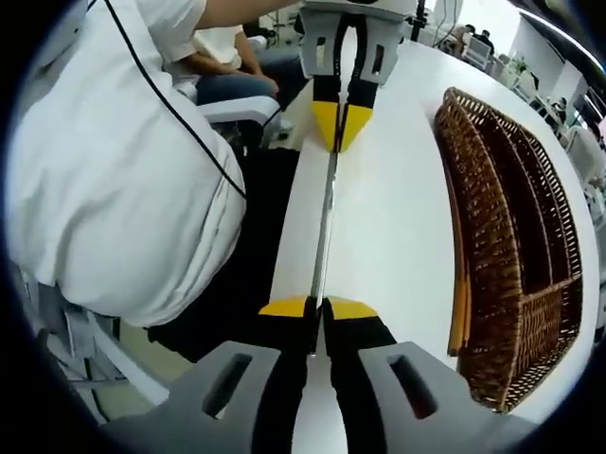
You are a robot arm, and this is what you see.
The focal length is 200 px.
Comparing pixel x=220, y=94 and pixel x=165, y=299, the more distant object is pixel x=220, y=94.
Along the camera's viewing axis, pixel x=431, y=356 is 0.049 meters out.
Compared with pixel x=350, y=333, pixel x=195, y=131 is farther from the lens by 0.113 meters.
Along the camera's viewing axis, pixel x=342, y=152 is 0.177 meters out.
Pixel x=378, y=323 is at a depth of 0.079 meters.
